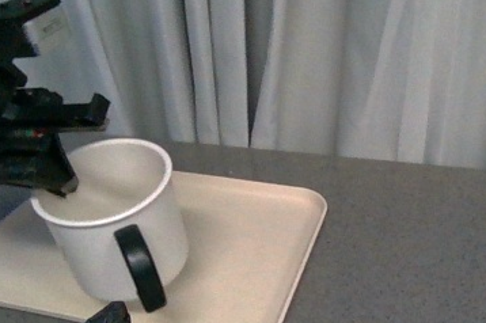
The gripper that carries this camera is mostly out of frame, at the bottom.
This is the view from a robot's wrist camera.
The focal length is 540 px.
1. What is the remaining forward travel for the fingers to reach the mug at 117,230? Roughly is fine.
0.22 m
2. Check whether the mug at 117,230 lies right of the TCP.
No
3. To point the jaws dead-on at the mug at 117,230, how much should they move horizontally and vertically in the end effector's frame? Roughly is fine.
Left 0.14 m; down 0.13 m
